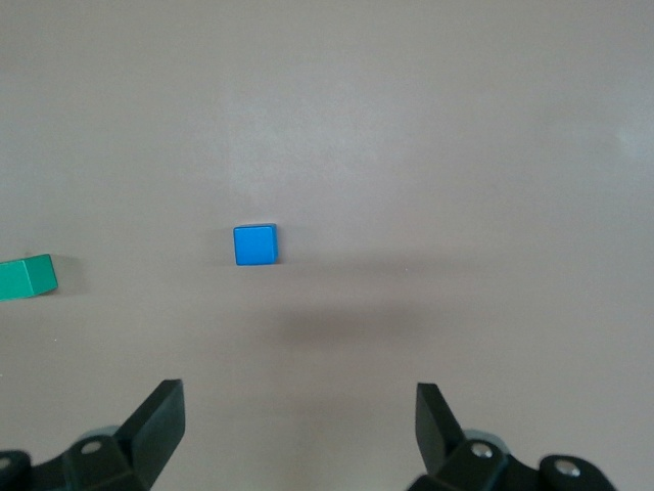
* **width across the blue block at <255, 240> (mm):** 55
